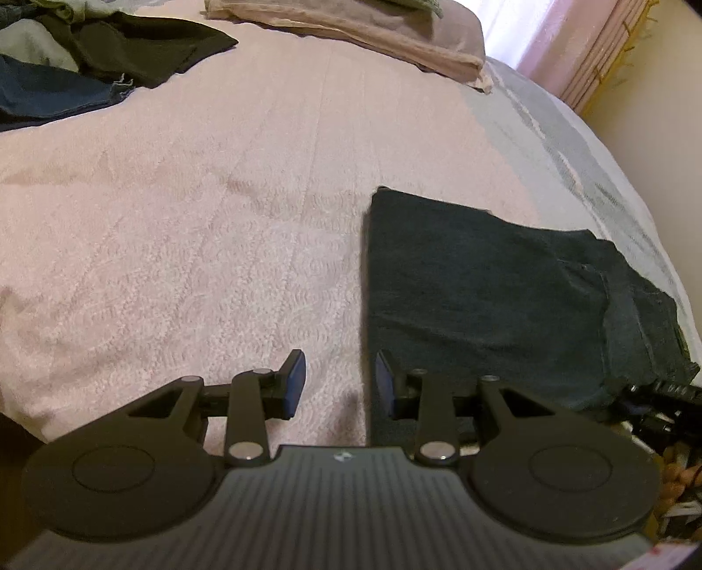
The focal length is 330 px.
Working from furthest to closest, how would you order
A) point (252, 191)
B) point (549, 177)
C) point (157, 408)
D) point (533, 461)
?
point (549, 177)
point (252, 191)
point (157, 408)
point (533, 461)

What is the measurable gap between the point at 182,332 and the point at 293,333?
0.068 metres

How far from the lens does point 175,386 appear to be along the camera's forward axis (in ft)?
0.286

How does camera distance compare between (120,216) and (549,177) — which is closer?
(120,216)

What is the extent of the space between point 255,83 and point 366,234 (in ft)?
0.982

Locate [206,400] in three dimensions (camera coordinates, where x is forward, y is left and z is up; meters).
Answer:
(0.088, 0.043, -0.034)

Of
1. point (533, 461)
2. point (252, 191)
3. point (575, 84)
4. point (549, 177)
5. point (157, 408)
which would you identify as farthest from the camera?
point (575, 84)

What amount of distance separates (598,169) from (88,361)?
42.99 inches

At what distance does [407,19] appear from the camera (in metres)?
0.566

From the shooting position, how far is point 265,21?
1.835ft

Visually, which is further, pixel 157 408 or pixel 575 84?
pixel 575 84

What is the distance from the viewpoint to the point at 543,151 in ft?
1.832

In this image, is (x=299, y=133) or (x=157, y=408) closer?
(x=157, y=408)

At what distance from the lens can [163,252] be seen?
19.8 cm

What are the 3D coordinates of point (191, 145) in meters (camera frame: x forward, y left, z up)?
(0.271, 0.155, 0.143)

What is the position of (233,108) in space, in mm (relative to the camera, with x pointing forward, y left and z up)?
(325, 137, 214)

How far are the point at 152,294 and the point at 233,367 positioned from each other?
0.238 ft

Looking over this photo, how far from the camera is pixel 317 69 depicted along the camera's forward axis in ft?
1.466

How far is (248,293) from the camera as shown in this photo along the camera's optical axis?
202 millimetres

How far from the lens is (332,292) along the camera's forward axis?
8.74 inches

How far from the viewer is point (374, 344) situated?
0.647 feet

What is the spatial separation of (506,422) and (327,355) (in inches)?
5.40

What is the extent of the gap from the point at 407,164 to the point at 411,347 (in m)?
0.236
